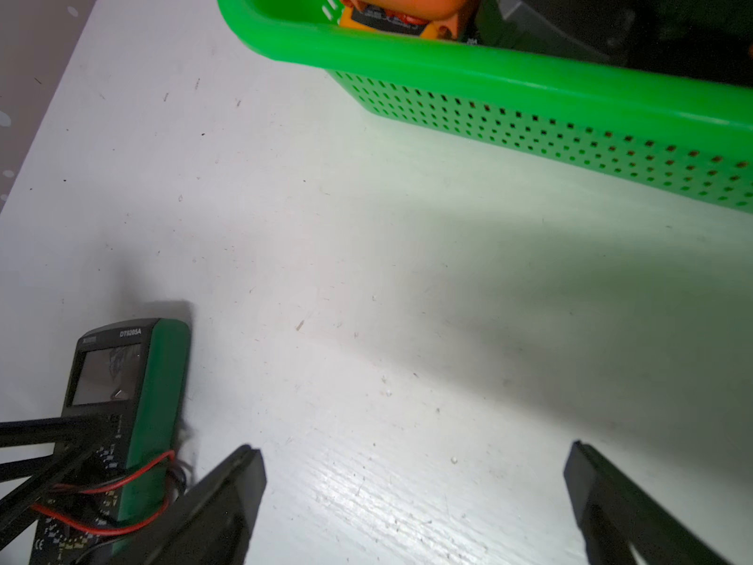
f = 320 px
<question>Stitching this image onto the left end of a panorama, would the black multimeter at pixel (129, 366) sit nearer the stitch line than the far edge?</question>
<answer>no</answer>
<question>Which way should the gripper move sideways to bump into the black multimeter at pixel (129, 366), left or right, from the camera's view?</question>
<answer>left</answer>
